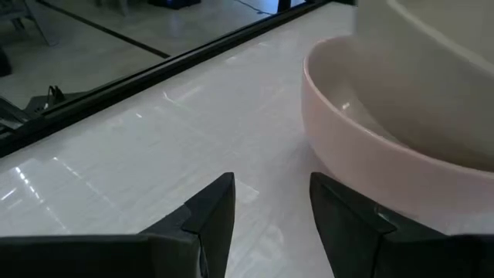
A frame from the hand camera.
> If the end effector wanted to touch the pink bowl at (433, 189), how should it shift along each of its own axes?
Right: 9.7 centimetres, then down: 2.0 centimetres, then forward: 3.0 centimetres.
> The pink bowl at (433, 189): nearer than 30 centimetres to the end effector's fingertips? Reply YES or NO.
YES.
